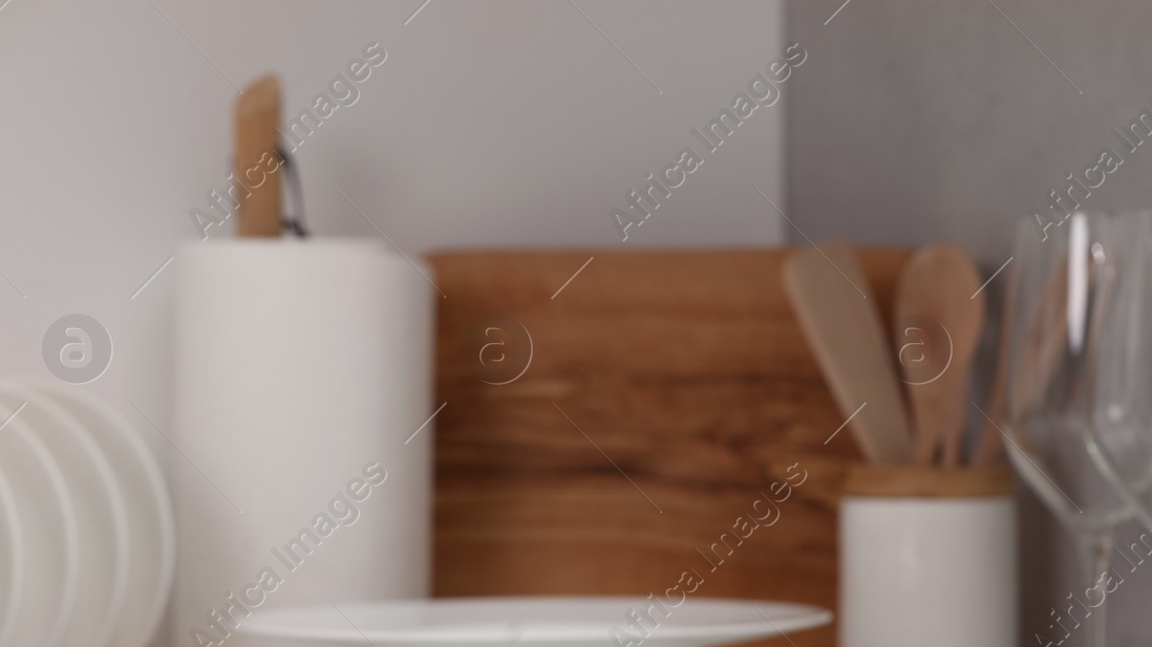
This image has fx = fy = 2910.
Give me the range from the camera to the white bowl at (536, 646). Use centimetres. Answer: 131.4 cm, roughly.
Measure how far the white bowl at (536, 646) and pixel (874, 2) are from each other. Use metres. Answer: About 0.606 m, straight-line.
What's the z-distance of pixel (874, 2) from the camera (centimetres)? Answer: The camera is 175.5 cm from pixel (874, 2).
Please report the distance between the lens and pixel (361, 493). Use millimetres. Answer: I'd say 1570 mm.
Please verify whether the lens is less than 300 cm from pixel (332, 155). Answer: yes
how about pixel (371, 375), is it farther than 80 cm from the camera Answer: yes
